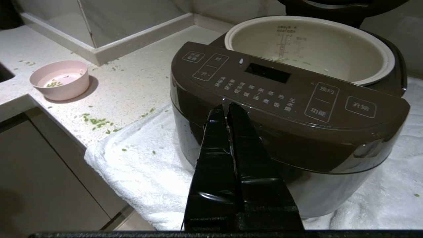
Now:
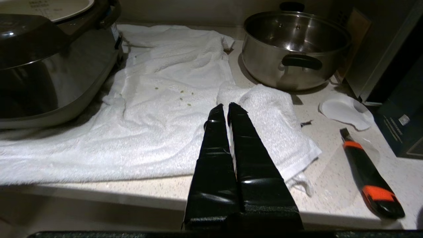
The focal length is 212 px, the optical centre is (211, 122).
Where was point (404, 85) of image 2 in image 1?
out of view
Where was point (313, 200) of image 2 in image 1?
out of view
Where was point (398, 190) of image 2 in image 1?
out of view
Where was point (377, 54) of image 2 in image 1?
out of view
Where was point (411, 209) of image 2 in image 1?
out of view
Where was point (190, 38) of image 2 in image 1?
hidden
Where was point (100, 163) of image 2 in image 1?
[176, 199]
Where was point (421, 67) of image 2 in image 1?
out of view
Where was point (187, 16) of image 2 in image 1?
hidden
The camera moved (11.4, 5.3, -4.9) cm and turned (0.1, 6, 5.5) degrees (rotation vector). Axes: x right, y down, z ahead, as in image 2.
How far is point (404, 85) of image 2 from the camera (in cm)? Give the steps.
Same point in image 1: out of view, so can't triangulate
Depth: about 39.3 cm
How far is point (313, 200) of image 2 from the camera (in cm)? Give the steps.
Same point in image 1: out of view, so can't triangulate
Depth: about 31.6 cm
